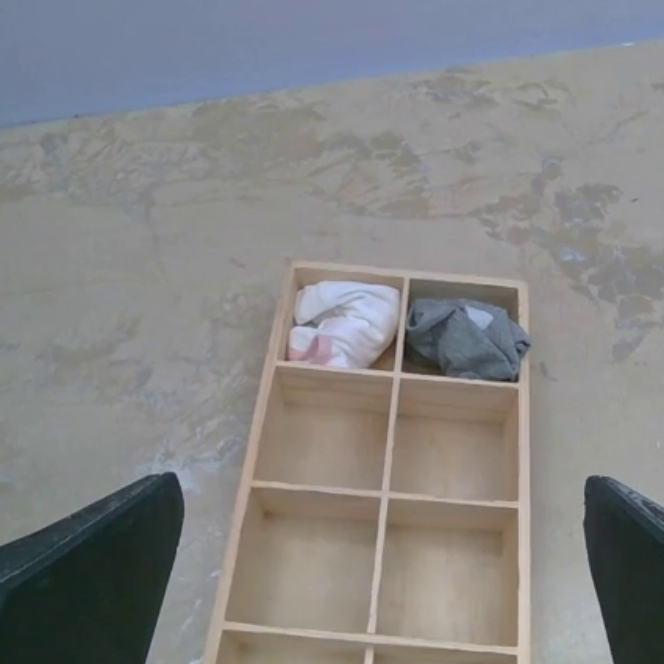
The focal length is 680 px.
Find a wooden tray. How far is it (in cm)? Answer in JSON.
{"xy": [369, 635], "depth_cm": 33.6}
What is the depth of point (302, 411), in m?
0.445
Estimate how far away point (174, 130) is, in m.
0.574
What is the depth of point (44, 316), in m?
0.477
